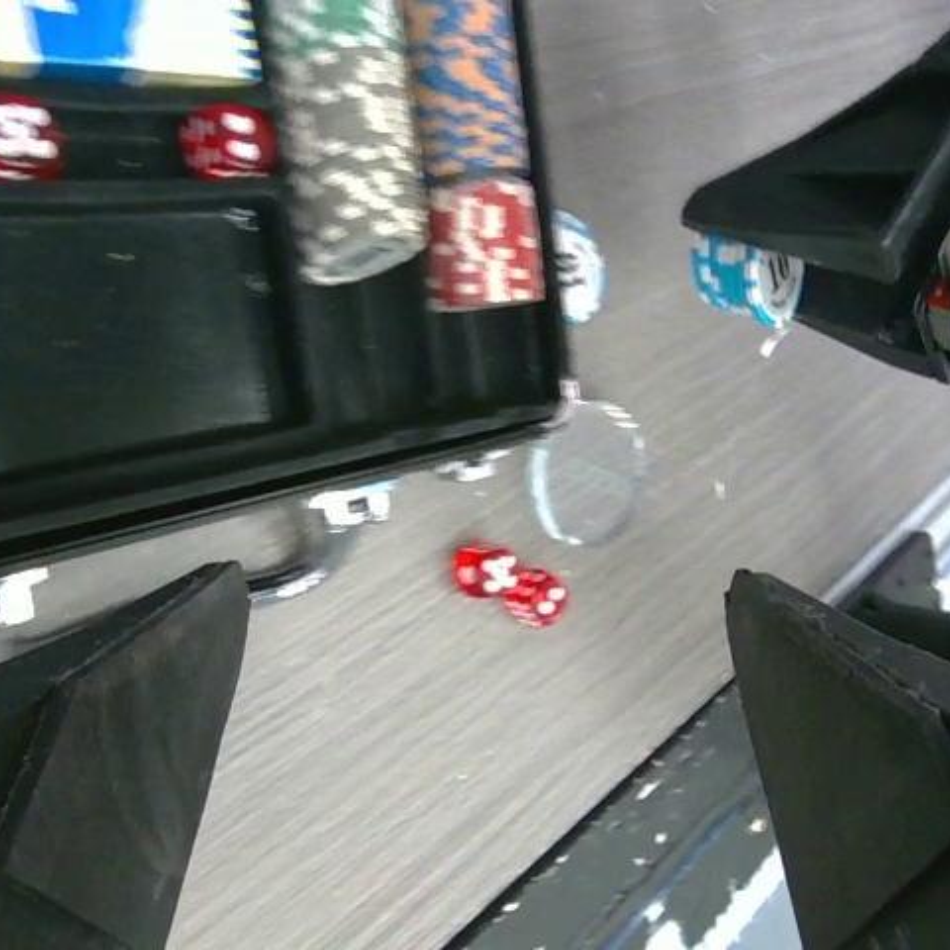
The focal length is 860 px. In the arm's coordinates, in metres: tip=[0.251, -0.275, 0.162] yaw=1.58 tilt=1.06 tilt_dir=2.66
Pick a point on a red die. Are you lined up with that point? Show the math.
Red die: at (228, 137)
Going straight down, the gripper lands at: (177, 539)
Error right in the picture ≈ 0.002 m
Error up in the picture ≈ 0.114 m
Picture right, in the arm's axes = (cos(yaw), sin(yaw)) = (cos(1.58), sin(1.58)) = (-0.009, 1.000)
Picture up, in the arm's axes = (-sin(yaw), cos(yaw)) = (-1.000, -0.009)
Move = error right × picture right + error up × picture up = 0.002 × (-0.009, 1.000) + 0.114 × (-1.000, -0.009) = (-0.114, 0.001) m
Target = tip + move = (0.251, -0.275) + (-0.114, 0.001) = (0.137, -0.274) m
Distance to move = √((-0.114)² + 0.001²) = 0.114 m
Lined up (within 0.02 m)? 0.114 ≥ 0.02, so no
